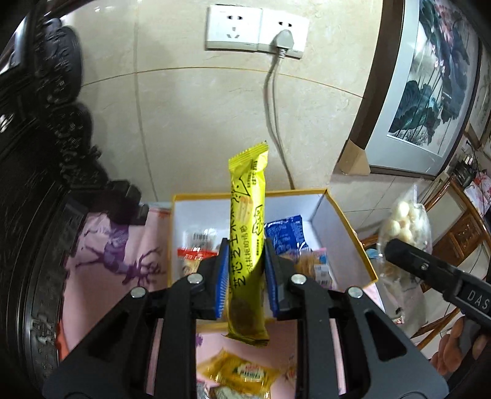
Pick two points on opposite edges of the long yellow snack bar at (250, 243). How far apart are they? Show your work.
Real size ≈ 2.0 cm
Edges: (229, 243), (263, 243)
Apparent size = 263 - 229 = 34 px
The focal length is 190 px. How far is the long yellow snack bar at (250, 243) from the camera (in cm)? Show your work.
Depth = focal length * real size / apparent size = 190 * 2.0 / 34 = 11.2 cm
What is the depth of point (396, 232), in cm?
11.0
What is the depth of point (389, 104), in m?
0.30
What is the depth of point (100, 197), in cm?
32.3
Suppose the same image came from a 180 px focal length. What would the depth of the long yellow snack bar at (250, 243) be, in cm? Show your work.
Depth = focal length * real size / apparent size = 180 * 2.0 / 34 = 10.6 cm
